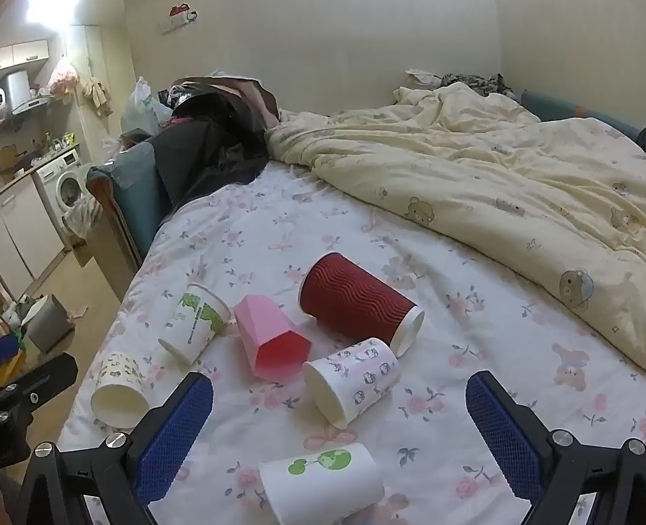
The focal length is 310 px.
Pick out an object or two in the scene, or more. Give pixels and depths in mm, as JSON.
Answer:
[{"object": "yellowish patterned cup", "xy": [121, 389], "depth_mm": 247}, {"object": "green globe", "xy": [336, 459], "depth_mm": 184}, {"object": "floral bed sheet", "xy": [452, 404], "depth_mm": 254}, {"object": "crumpled cream duvet", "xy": [552, 180], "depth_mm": 490}, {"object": "pink faceted cup", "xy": [270, 337], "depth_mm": 283}, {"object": "dark red ribbed cup", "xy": [353, 297], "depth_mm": 319}]

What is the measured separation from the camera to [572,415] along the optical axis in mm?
196

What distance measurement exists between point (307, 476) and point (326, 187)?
0.641 metres

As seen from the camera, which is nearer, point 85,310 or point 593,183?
point 593,183

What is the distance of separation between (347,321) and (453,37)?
5.427ft

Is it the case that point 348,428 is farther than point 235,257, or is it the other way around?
point 235,257

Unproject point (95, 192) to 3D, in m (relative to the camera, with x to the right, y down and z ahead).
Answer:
(-0.453, -0.148, 0.475)

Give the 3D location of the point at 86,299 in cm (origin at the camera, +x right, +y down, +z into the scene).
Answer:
(-131.8, 17.1, 131.8)

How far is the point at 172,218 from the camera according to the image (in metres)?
0.631

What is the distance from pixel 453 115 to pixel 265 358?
101.7 cm

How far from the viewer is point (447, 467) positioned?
0.667 ft

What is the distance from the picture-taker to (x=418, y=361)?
307 millimetres

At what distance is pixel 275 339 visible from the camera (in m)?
0.285

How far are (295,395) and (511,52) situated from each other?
5.875 ft

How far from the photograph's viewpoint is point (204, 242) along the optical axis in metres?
0.556

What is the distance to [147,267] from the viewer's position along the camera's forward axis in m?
0.496

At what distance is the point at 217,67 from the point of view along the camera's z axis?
4.242ft

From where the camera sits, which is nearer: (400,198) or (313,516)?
(313,516)
